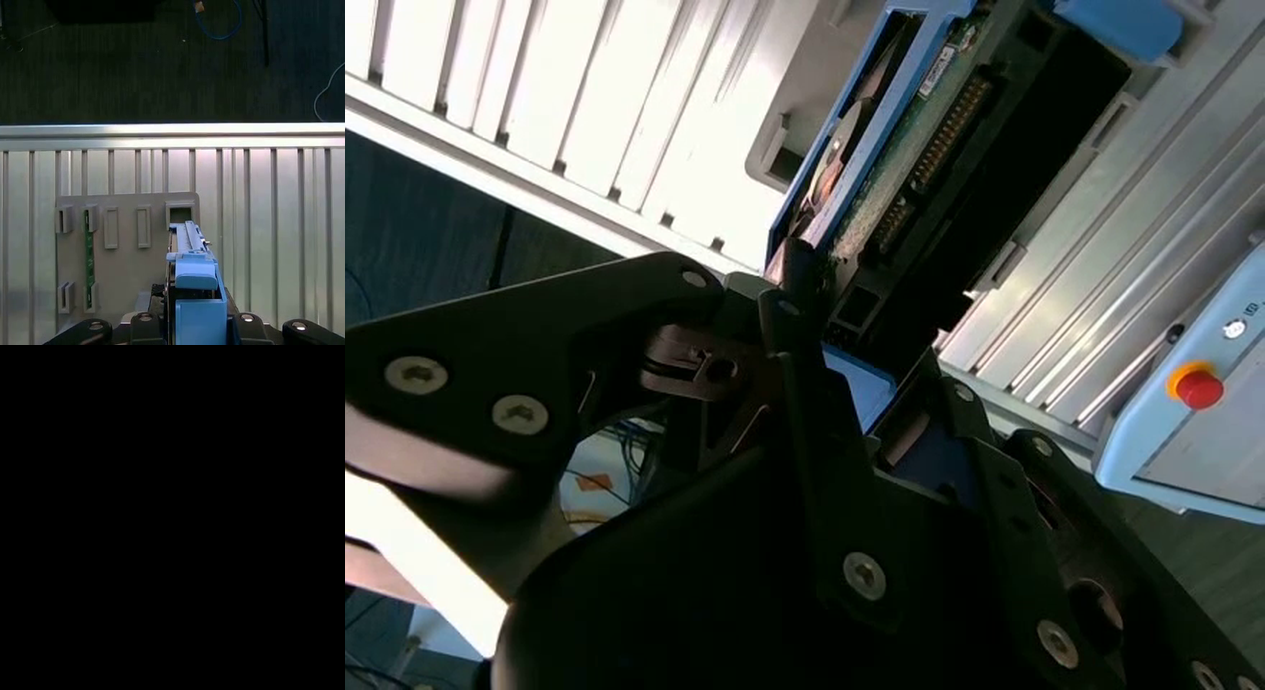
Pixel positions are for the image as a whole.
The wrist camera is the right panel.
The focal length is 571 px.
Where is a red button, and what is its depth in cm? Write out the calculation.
Position in the image: (1198, 390)
Edge pixels: (1182, 366), (1207, 408)
Apparent size = √((1207 − 1182)² + (408 − 366)²) = 49 px
Actual size ≈ 3.6 cm
Depth = focal length × actual size ÷ apparent size = 571 × 3.6 ÷ 49 = 42.0 cm
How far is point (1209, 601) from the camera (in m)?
2.052
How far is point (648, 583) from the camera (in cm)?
6.1
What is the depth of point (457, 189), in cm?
123.4
